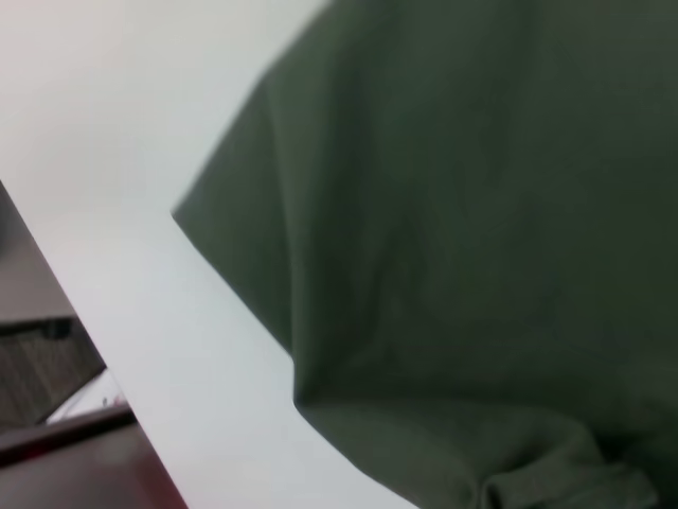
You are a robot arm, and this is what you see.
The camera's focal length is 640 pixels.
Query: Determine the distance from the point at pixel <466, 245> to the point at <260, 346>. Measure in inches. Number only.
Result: 4
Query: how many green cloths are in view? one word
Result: One
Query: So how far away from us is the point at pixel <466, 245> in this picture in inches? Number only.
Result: 10
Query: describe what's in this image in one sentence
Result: A dark green piece of fabric with some folds lies on a white surface, with blurry dark and reddish items past the surface's edge at the lower left.
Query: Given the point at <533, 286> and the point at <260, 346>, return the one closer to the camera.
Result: point at <533, 286>
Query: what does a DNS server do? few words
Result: Translates domain names to IP addresses
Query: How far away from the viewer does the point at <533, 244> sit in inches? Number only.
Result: 9
